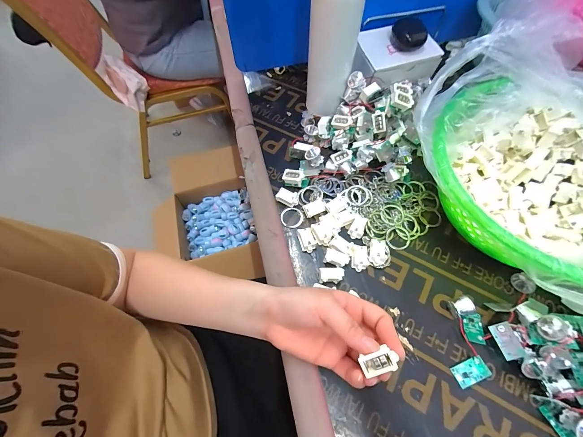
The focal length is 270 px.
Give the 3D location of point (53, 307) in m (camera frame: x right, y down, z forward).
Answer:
(-0.207, 0.078, 0.231)

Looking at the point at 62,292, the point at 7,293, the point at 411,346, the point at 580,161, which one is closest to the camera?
the point at 7,293

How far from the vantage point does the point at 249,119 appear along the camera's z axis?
43.0 cm

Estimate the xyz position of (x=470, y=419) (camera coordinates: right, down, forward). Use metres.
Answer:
(0.170, 0.191, 0.252)

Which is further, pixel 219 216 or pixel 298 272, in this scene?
pixel 219 216

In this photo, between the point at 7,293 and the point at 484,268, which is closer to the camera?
the point at 7,293

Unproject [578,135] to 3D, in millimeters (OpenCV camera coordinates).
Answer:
(347, -100, 322)

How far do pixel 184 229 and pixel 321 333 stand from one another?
889 mm

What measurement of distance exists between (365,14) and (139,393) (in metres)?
0.616

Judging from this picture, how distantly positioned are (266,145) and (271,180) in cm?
6.5

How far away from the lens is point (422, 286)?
0.311 m

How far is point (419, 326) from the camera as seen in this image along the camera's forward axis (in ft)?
0.954

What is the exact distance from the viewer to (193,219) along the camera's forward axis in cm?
102.8

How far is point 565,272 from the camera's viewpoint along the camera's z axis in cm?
21.6

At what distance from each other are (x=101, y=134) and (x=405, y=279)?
179.5 centimetres

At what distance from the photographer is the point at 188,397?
0.323 meters

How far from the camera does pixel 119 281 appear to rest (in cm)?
31.2

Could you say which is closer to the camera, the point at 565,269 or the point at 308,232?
the point at 565,269

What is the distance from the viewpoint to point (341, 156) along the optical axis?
38.0cm

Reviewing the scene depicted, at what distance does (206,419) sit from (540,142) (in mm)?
530

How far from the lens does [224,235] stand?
3.277 ft

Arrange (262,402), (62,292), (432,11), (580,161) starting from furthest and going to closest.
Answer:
(432,11) → (262,402) → (580,161) → (62,292)

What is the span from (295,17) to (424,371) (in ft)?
1.514
